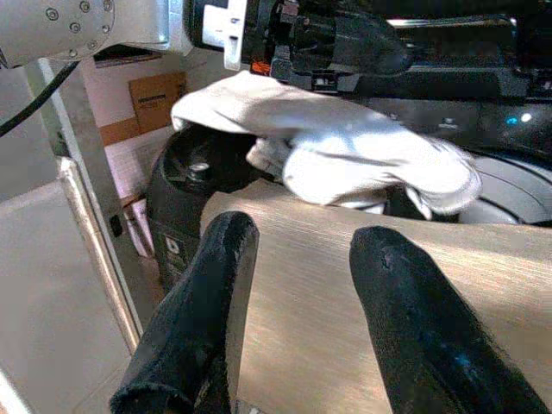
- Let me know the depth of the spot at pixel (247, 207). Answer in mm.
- 333 millimeters
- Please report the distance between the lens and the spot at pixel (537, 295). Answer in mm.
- 237 millimeters
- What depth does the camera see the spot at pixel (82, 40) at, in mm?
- 181 millimeters
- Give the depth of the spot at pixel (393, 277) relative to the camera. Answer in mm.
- 74 millimeters
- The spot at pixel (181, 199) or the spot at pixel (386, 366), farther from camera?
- the spot at pixel (181, 199)
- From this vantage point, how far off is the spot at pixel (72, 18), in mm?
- 171 millimeters
